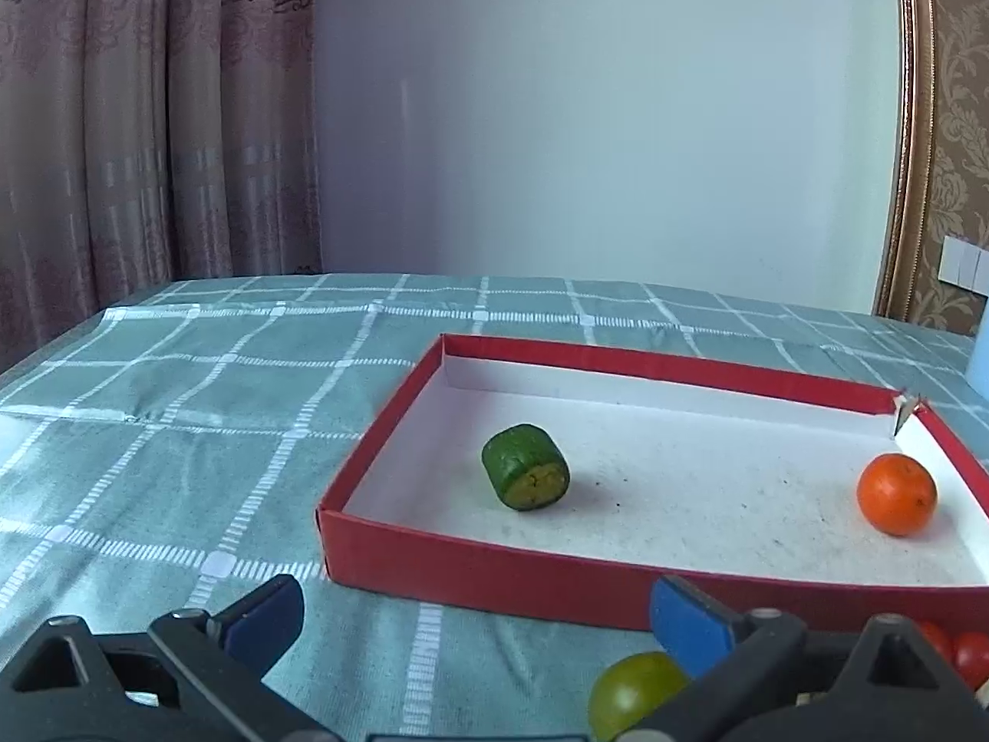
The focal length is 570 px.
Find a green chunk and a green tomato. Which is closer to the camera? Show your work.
Green chunk: at (525, 466), depth ~ 23.4 cm
Green tomato: at (637, 685), depth ~ 13.8 cm
Compare the depths: 13.8 < 23.4
Closer: green tomato
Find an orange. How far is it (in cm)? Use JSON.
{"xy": [897, 491], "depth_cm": 22.1}
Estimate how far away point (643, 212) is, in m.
1.048
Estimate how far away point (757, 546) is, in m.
0.229
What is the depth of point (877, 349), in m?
0.498
